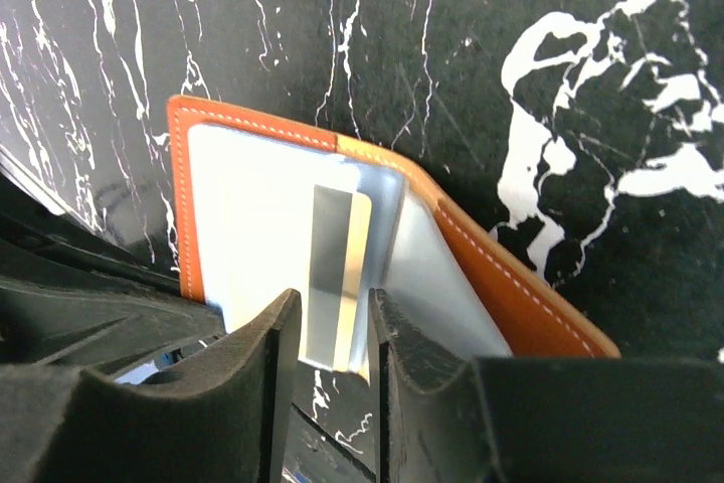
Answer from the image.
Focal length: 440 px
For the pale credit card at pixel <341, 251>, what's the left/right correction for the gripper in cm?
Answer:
0.4 centimeters right
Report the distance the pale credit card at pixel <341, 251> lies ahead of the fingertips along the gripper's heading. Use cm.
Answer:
0.8 centimeters
